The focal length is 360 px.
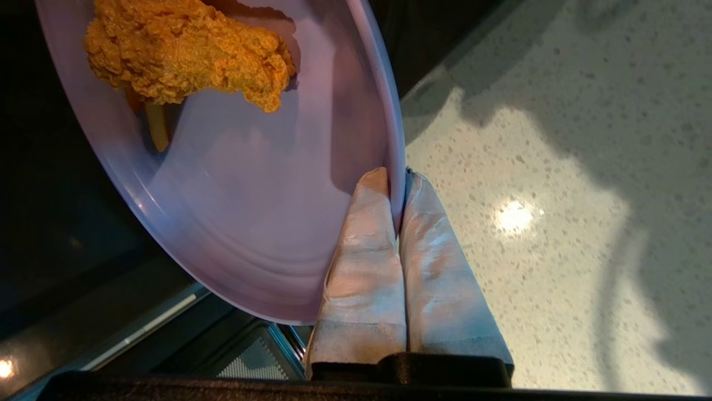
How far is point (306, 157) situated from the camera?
17.7cm

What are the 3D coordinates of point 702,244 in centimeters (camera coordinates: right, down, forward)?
(16.5, 2.1, 16.8)

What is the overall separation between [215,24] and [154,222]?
0.13 meters

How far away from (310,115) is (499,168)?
11.5 cm

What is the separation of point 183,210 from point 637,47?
255 mm

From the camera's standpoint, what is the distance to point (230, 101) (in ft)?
0.63

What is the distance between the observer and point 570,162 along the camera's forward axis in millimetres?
185

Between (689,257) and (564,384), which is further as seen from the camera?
(564,384)

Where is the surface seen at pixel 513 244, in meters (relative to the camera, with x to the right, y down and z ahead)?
(0.098, 0.027, 0.222)

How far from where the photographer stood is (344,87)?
0.464 feet

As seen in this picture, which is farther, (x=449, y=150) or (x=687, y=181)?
(x=449, y=150)

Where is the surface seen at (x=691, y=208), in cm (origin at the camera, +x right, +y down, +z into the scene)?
(15.6, 0.4, 16.4)

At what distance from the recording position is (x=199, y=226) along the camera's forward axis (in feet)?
0.74

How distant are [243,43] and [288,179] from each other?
0.07 m

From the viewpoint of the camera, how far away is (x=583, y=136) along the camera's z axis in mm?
177

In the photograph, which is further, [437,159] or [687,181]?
[437,159]

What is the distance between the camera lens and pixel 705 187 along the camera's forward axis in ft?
0.52

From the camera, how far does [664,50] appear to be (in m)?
0.15

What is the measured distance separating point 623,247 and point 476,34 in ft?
0.45

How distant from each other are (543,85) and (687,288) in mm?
126

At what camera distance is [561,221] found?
7.87 inches
